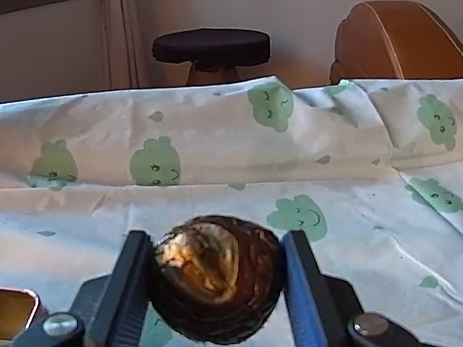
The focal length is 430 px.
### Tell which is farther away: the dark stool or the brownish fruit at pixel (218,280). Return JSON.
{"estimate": "dark stool"}

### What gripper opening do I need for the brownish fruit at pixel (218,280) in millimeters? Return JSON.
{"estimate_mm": 33}

